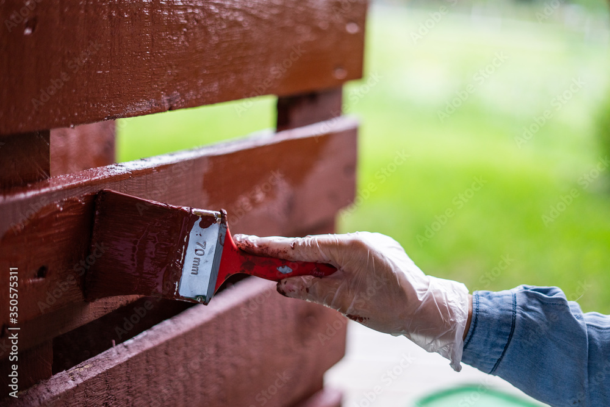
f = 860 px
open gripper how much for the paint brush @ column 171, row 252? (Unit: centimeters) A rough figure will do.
approximately 6cm
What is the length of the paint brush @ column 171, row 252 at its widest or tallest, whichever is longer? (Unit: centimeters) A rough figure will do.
approximately 17cm
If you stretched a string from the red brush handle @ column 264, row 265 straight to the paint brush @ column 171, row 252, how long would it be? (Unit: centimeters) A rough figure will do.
approximately 8cm
